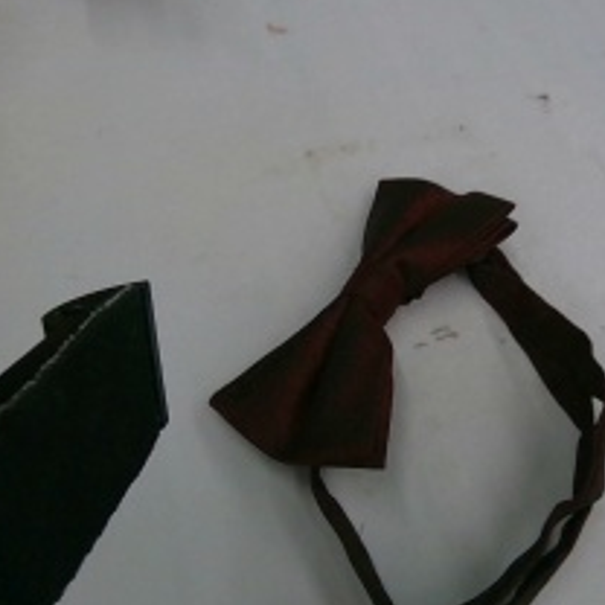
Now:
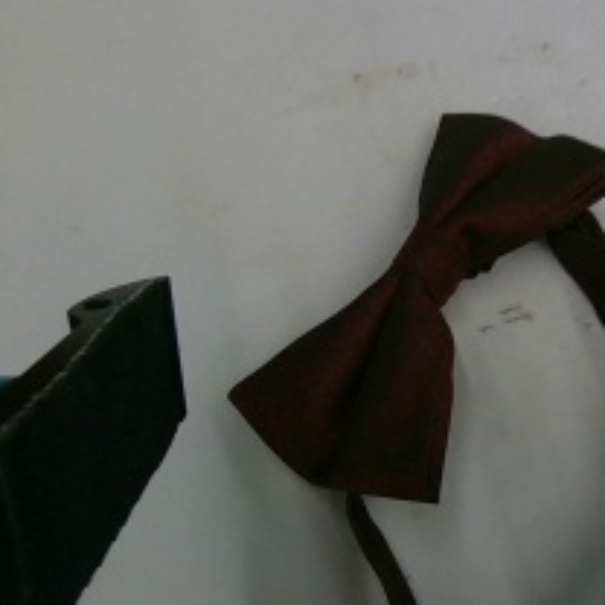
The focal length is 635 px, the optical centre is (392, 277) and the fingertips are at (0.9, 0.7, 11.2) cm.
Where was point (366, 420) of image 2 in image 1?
[323, 407]
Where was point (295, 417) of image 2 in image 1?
[266, 412]
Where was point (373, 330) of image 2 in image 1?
[328, 340]
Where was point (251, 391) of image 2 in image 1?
[228, 396]
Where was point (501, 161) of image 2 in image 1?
[427, 213]
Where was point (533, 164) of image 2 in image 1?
[453, 213]
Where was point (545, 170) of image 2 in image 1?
[462, 217]
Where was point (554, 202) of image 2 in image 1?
[468, 239]
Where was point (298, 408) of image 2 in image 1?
[268, 404]
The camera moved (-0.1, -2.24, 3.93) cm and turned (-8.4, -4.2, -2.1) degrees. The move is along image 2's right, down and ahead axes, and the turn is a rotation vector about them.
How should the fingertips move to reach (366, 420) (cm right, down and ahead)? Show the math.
Same point in image 1: (323, 407)
Lens distortion: small
Without the rotation = (323, 407) rotated by (8.4, 4.2, 2.1) degrees = (368, 310)
Parallax in y = 310 - 420 = -110 px
Pixels from centre = 310 - 277 = 33 px
Depth = (focal length · move down - pixels from centre · move ahead) / parallax = (635 · (-2.24) - 33 · 3.93) / (-110) = (-1422.4 - 129.69) / (-110) = -1552.09 / (-110) = 14.1 cm
Right of the camera = (x - centre x) · depth / focal length = (366 - 392) · 14.1 / 635 = -0.6 cm
Down from the camera = (y - centre y) · depth / focal length = (420 - 277) · 14.1 / 635 = 3.2 cm
From the fingertips = (right, down, depth) - fingertips = (-0.6, 3.2, 14.1) - (0.9, 0.7, 11.2) = (-1.5, 2.5, 2.9) cm
Between the fingers? no
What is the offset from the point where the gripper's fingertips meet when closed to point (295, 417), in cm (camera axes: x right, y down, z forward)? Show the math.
Same point in image 1: (266, 412)
Lens distortion: small
Without the rotation = (266, 412) rotated by (8.4, 4.2, 2.1) degrees = (313, 312)
Parallax in y = 312 - 417 = -105 px
Pixels from centre = 312 - 277 = 35 px
Depth = (focal length · move down - pixels from centre · move ahead) / parallax = (635 · (-2.24) - 35 · 3.93) / (-105) = (-1422.4 - 137.55) / (-105) = -1559.95 / (-105) = 14.9 cm
Right of the camera = (x - centre x) · depth / focal length = (295 - 392) · 14.9 / 635 = -2.3 cm
Down from the camera = (y - centre y) · depth / focal length = (417 - 277) · 14.9 / 635 = 3.3 cm
From the fingertips = (right, down, depth) - fingertips = (-2.3, 3.3, 14.9) - (0.9, 0.7, 11.2) = (-3.2, 2.6, 3.7) cm
Between the fingers? no
